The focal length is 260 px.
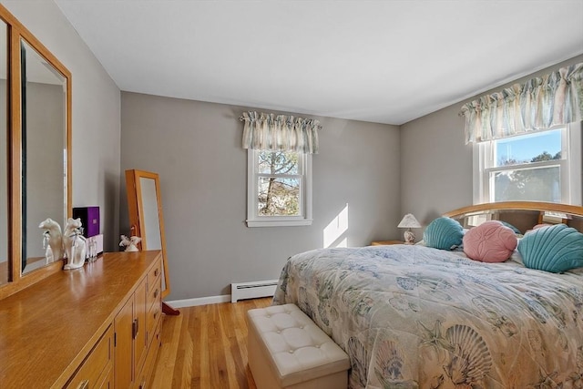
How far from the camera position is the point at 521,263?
2018 millimetres

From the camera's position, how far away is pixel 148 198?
2.68 m

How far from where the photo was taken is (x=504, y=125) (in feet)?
8.55

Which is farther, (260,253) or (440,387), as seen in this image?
(260,253)

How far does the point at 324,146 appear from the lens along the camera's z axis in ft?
12.2

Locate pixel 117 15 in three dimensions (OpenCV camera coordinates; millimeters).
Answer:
(-1172, -1199, 1727)

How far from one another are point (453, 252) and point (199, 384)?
2.44 metres

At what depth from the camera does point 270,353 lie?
4.54 feet

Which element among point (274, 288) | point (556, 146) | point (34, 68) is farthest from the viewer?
point (274, 288)

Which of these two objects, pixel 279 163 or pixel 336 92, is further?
pixel 279 163

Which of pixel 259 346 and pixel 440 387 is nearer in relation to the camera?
pixel 440 387

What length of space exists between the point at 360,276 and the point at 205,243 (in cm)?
214

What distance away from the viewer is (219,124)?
10.6 ft

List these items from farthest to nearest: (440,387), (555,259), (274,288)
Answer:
(274,288) > (555,259) > (440,387)

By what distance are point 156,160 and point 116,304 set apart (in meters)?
2.29

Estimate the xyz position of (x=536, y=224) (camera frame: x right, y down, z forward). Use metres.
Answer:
(2.15, 0.26, 2.26)

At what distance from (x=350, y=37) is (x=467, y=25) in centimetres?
80

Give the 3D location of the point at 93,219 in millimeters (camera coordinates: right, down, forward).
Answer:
(-1402, 174, 1818)

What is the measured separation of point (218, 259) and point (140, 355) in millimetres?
1701

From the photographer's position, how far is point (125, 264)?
1685 millimetres

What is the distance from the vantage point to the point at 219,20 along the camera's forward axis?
1764mm

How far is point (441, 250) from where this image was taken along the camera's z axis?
2.54 metres

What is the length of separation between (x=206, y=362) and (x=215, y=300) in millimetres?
1147
